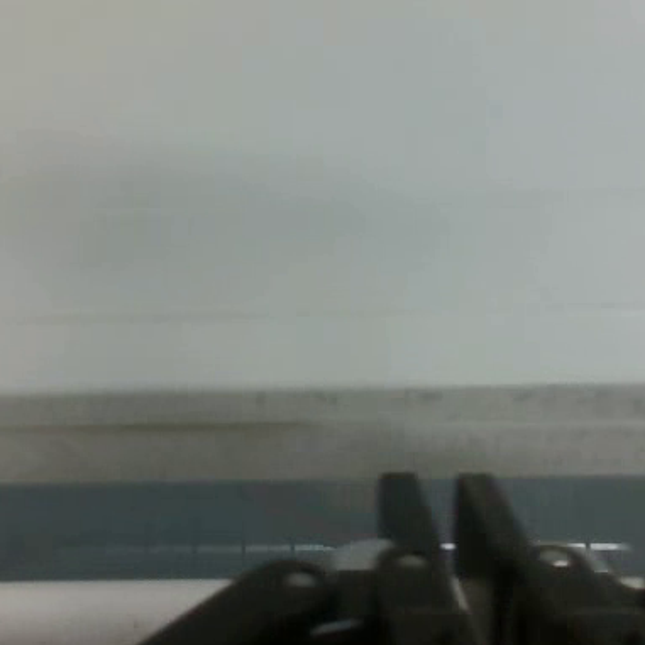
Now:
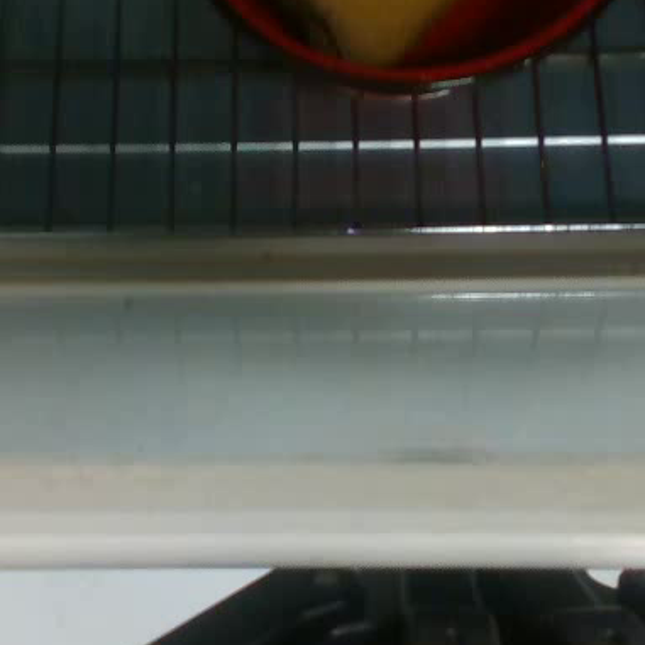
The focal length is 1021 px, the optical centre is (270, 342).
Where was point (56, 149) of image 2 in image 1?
[104, 550]
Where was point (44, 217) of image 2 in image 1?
hidden
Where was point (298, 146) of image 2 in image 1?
[299, 547]
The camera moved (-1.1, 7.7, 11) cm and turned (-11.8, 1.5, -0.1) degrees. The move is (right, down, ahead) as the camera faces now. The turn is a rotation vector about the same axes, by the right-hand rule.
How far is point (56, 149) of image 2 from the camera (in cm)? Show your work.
In image 1: (104, 550)
Lens distortion: small
Corrected for the turn = (104, 550) rotated by (11.8, -1.5, 0.1) degrees = (80, 337)
Shift in y = 337 - 149 = 188 px
Pixels from centre = 337 - 342 = -5 px
Depth = (focal length * move down - pixels from centre * move ahead) / shift = (1021 * 7.7 - (-5) * 11) / 188 = (7861.7 - (-55)) / 188 = 7916.7 / 188 = 42.1 cm
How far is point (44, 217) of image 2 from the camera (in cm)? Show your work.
In image 1: hidden, so can't triangulate
Depth by eye: about 41.5 cm
